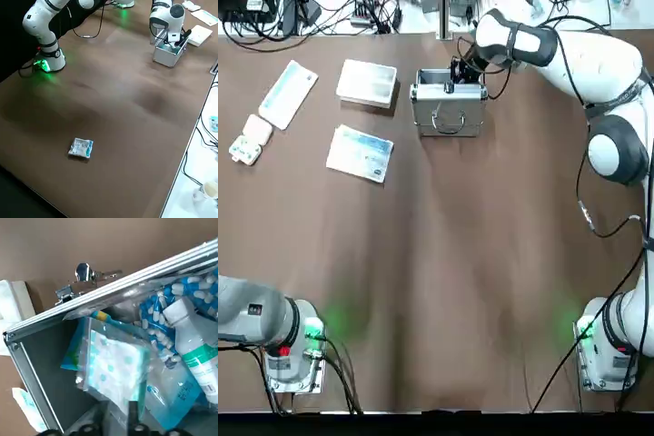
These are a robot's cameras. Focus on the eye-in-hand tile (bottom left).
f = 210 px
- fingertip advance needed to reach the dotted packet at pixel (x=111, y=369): 43 mm
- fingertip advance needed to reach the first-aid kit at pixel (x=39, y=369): 91 mm
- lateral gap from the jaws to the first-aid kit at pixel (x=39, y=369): 100 mm left
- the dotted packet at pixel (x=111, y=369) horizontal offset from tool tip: 10 mm left
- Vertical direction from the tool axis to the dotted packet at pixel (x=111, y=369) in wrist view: Up
